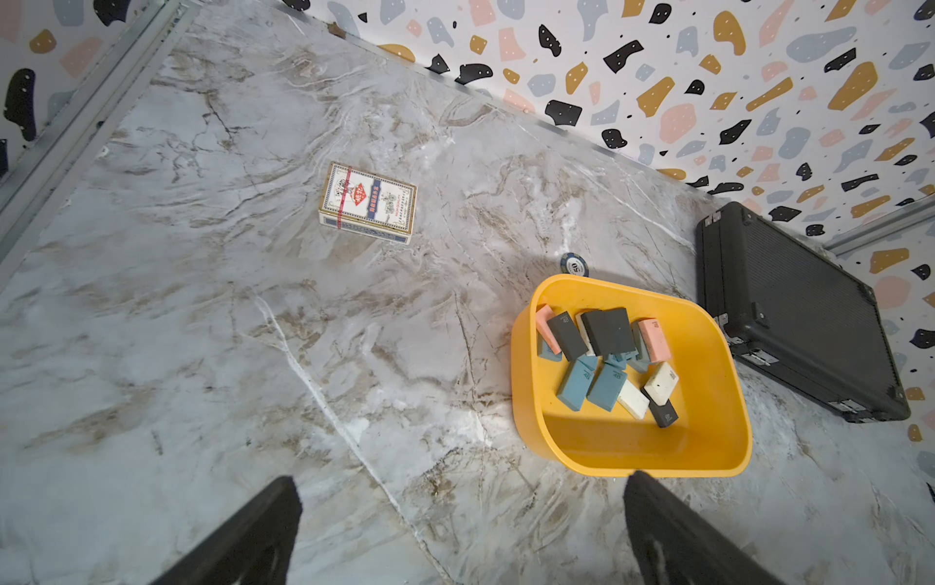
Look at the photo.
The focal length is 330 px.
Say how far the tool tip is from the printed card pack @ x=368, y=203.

About 285 mm from the printed card pack @ x=368, y=203.

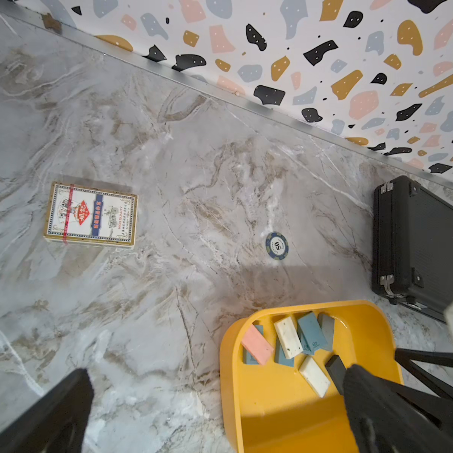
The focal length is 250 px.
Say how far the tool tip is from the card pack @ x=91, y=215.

About 239 mm from the card pack @ x=91, y=215.

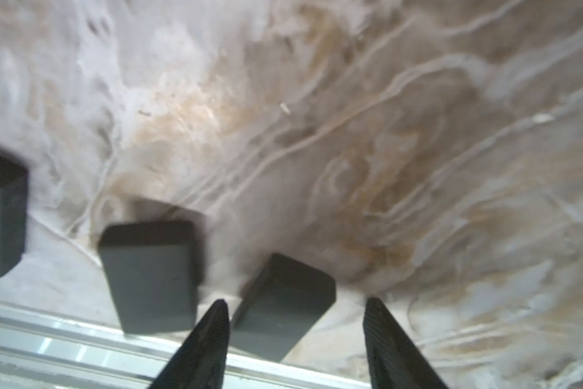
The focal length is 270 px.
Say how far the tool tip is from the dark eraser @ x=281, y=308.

About 9 mm from the dark eraser @ x=281, y=308.

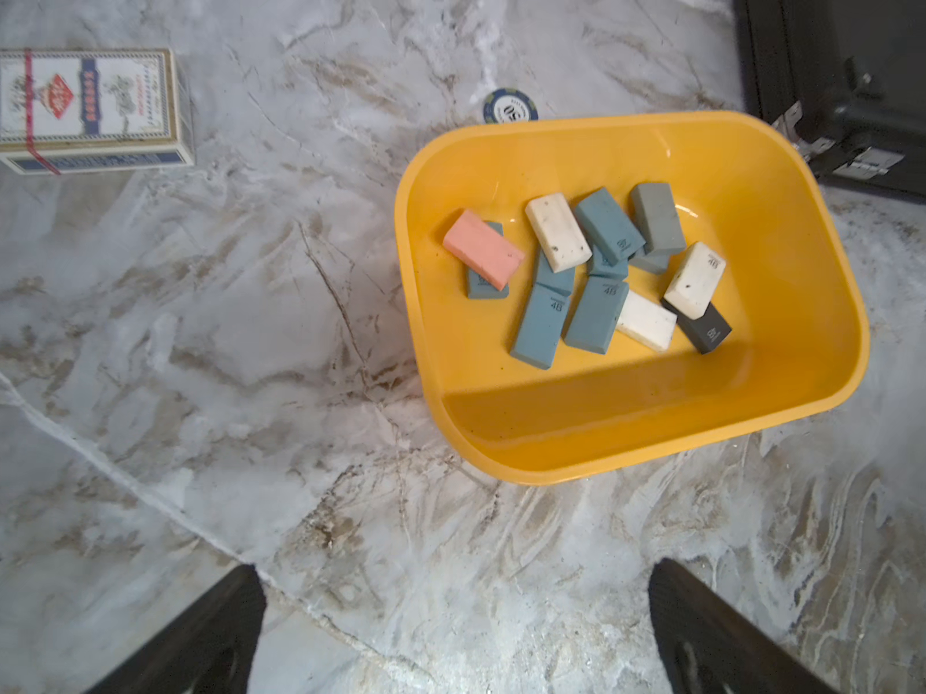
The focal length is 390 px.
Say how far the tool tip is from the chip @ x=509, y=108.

About 286 mm from the chip @ x=509, y=108.

